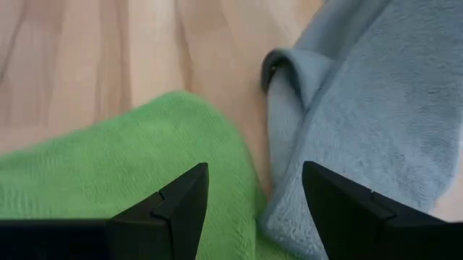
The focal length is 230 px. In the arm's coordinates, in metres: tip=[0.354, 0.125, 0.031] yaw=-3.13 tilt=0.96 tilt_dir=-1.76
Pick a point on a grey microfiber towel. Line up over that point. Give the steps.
Grey microfiber towel: pixel (362, 86)
Spot straight below the gripper: (232, 195)
Error right in the picture ~ 0.090 m
Error up in the picture ~ 0.078 m
Picture right, in the arm's axes = (cos(yaw), sin(yaw)) = (cos(-3.13), sin(-3.13)) = (-1.000, -0.012)
Picture up, in the arm's axes = (-sin(yaw), cos(yaw)) = (0.012, -1.000)
Move = error right * picture right + error up * picture up = 0.090 * (-1.000, -0.012) + 0.078 * (0.012, -1.000) = (-0.089, -0.079) m
New position = tip + move = (0.354, 0.125) + (-0.089, -0.079) = (0.265, 0.046) m
Length of the move = sqrt((-0.089)**2 + (-0.079)**2) = 0.119 m
Lined up already (within 0.02 m)? 0.119 >= 0.02, so no
